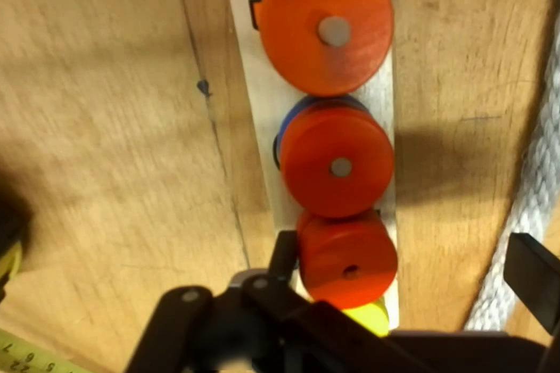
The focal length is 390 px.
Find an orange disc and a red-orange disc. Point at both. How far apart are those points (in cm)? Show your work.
Orange disc: at (327, 69), depth ≈ 11.6 cm
Red-orange disc: at (334, 136), depth ≈ 12.5 cm
Offset across the image ≈ 1.8 cm
Depth offset = 12.5 − 11.6 = 0.9 cm
Distance = √(offset across the image² + depth offset²) = √(1.8² + 0.9²) = 2.0 cm
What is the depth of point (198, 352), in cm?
10.0
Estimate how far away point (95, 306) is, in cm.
18.2
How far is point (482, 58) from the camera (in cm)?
15.8
